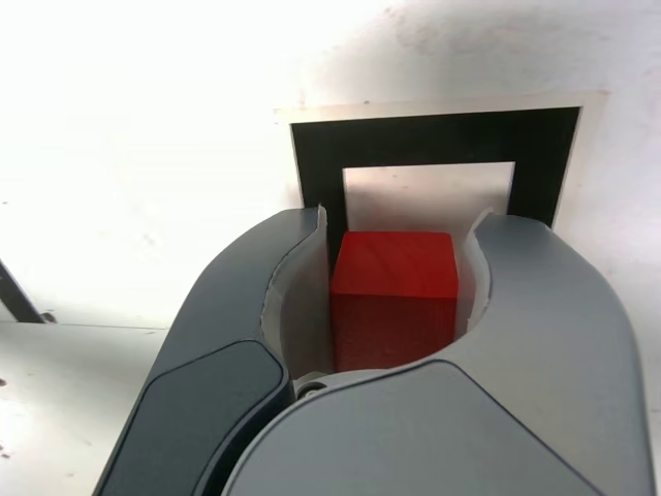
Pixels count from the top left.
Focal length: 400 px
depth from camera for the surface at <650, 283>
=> 0.161 m
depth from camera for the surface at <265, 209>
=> 0.169 m
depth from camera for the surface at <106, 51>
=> 0.141 m
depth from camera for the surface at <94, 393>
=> 0.275 m
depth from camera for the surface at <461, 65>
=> 0.127 m
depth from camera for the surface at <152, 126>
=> 0.155 m
